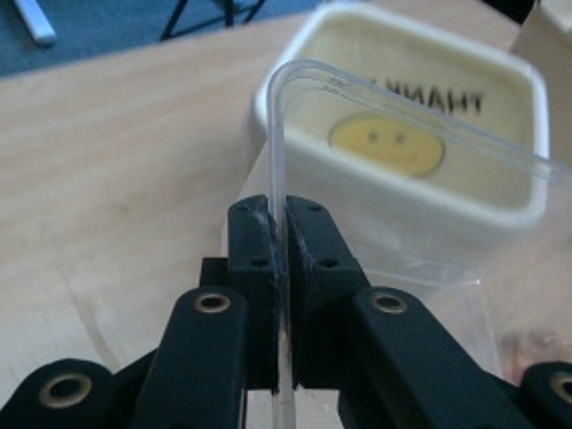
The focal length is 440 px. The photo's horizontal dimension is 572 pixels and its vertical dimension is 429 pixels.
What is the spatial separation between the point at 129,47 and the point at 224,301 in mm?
1617

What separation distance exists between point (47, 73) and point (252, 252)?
1.458 feet

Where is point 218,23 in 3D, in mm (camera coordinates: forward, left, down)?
(1554, 244, -686)

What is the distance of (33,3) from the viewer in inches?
57.52

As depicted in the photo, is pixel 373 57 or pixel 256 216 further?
pixel 373 57

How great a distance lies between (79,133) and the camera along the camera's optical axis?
0.39 m

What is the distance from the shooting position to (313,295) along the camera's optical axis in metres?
0.08

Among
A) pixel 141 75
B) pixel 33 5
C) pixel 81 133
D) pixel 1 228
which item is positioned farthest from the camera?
pixel 33 5

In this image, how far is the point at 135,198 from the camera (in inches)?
14.06

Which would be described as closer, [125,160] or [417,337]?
[417,337]

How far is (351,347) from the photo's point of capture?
0.08 meters

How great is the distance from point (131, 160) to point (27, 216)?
101 millimetres

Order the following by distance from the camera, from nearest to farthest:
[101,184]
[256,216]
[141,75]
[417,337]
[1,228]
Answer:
[417,337]
[256,216]
[1,228]
[101,184]
[141,75]

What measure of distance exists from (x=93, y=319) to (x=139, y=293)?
0.120 feet

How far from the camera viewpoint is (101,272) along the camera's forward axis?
1.016 feet

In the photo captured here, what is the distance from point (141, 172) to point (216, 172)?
0.218 feet

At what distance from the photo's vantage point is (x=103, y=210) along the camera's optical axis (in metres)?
0.34

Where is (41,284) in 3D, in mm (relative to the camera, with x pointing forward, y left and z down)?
(293, 175, 51)

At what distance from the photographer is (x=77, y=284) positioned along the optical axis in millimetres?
300

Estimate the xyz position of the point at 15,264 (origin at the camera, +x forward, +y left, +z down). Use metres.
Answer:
(0.297, 0.198, 0.037)

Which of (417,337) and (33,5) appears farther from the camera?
(33,5)

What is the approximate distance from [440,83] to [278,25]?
0.31 meters

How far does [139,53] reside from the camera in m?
0.48
